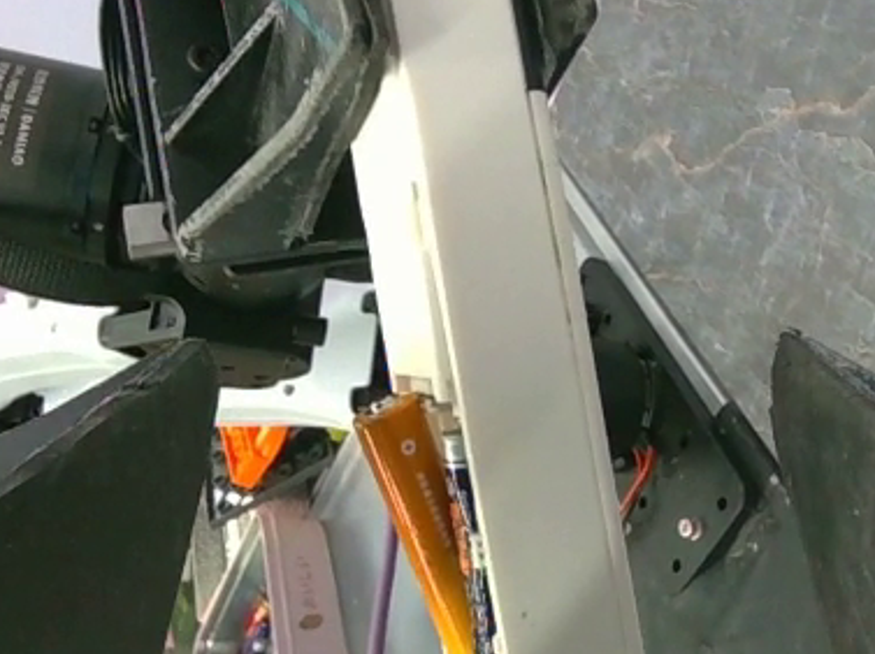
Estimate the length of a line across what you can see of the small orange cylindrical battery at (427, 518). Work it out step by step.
Actual size ≈ 3.8 cm
Edges: (384, 404), (475, 647)
Apparent size = √((475 − 384)² + (647 − 404)²) = 259 px
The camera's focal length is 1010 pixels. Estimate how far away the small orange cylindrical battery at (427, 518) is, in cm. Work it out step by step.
Distance = focal length × actual size / apparent size = 1010 × 3.8 / 259 = 14.8 cm
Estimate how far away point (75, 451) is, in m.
0.101
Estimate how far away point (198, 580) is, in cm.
100.1
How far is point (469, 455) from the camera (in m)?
0.134
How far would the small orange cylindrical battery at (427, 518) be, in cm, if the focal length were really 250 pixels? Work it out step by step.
Distance = focal length × actual size / apparent size = 250 × 3.8 / 259 = 3.7 cm
